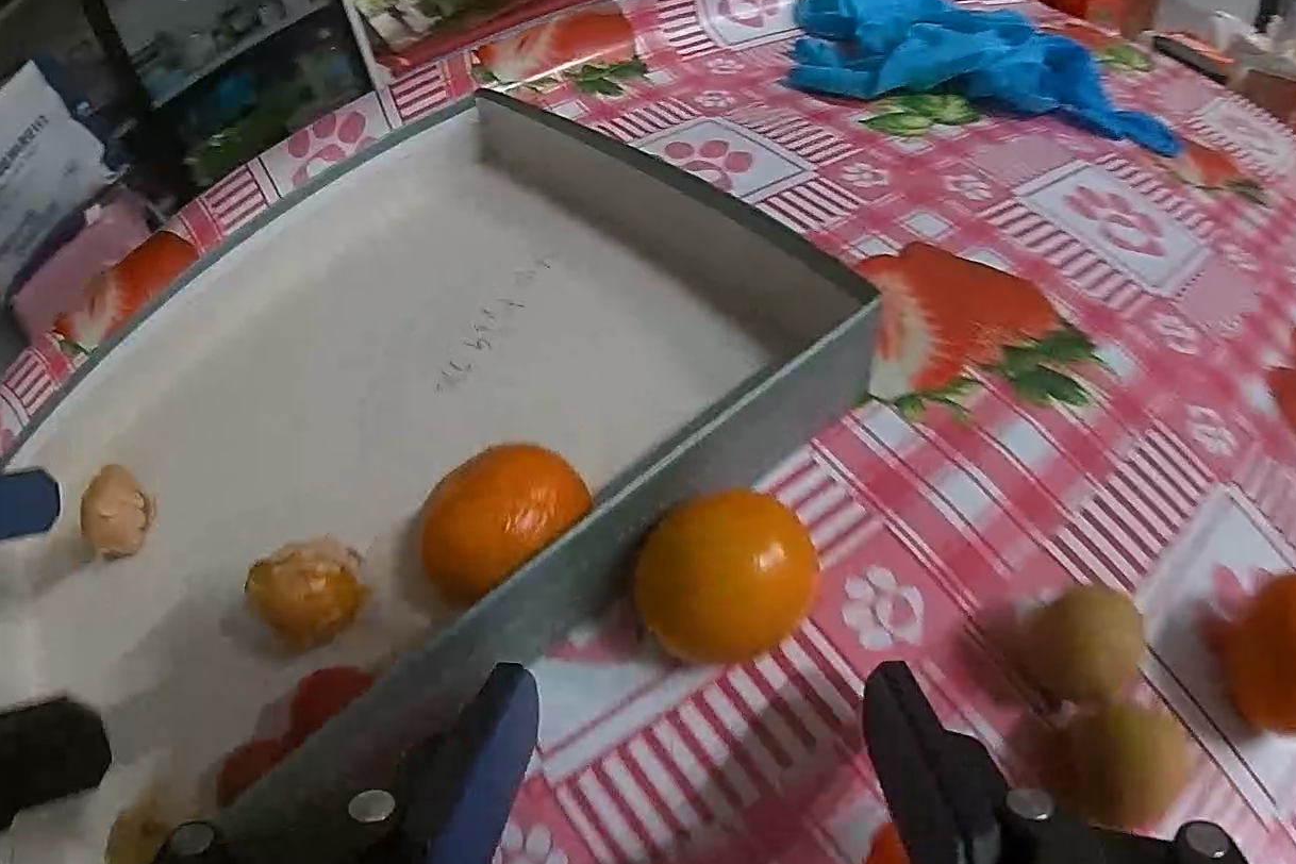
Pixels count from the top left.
- Quick check: width of the orange at (728,574) in cm? Return JSON.
- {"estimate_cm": 3.5}
- Distance from camera: which is greater, the tray at (498,276) or the orange at (728,574)? Return JSON.
- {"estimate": "tray"}
